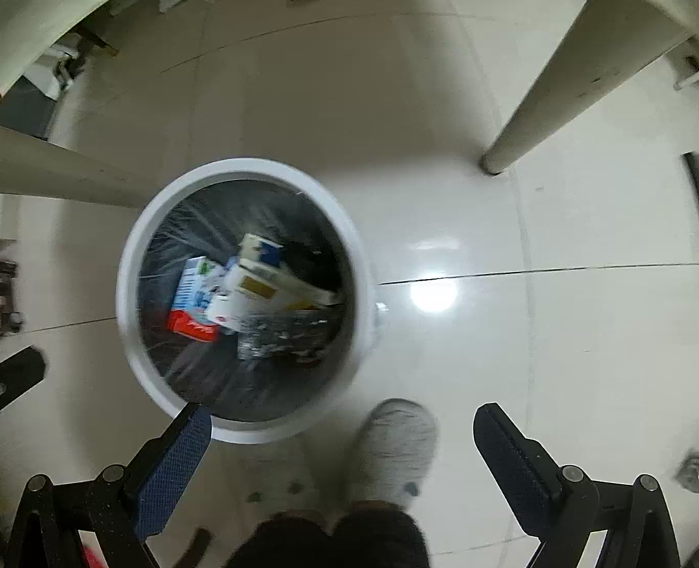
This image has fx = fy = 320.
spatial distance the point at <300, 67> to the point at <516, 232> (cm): 47
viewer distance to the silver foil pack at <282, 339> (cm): 36
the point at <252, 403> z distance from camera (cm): 29
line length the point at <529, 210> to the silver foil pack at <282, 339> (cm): 43
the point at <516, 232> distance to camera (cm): 46
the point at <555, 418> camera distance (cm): 45
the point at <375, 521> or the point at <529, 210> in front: point at <375, 521>
